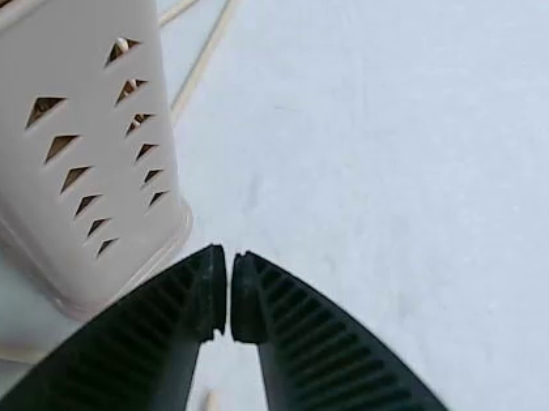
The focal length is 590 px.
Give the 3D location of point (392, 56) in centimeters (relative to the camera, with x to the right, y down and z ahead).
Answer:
(7.0, -8.9, 35.2)

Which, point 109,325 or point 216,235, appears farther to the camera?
point 216,235

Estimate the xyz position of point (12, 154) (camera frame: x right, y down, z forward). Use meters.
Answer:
(-0.067, -0.013, 0.149)

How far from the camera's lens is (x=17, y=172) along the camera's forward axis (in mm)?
157

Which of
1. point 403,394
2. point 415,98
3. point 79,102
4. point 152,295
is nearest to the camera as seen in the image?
point 403,394

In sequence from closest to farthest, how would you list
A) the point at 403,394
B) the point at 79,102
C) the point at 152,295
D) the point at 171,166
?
the point at 403,394 → the point at 152,295 → the point at 79,102 → the point at 171,166

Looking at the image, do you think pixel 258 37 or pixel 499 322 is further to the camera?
pixel 258 37

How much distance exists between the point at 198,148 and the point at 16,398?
0.734ft

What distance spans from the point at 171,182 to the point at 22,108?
0.334 feet

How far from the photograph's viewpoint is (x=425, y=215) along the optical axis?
0.29m

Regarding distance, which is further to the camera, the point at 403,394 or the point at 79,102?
the point at 79,102

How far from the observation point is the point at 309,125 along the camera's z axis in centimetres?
31.7

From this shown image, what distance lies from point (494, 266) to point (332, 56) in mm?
151

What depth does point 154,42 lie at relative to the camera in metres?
0.17

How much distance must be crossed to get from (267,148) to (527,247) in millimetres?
133

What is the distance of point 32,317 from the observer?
0.25 m

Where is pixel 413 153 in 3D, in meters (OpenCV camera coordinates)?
(0.072, -0.027, 0.312)

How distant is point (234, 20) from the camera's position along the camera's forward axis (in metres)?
0.36

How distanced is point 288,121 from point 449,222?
0.317 feet

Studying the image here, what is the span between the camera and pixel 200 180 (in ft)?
0.96

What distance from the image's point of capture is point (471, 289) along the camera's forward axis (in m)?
0.27

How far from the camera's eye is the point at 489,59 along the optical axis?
1.175 ft
